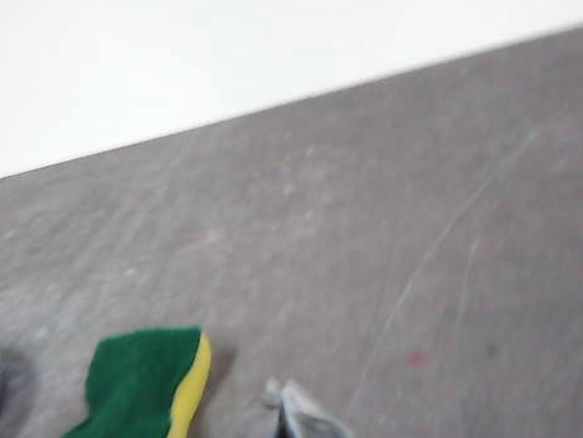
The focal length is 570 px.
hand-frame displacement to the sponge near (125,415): left 7.8 cm, down 8.9 cm, forward 12.8 cm
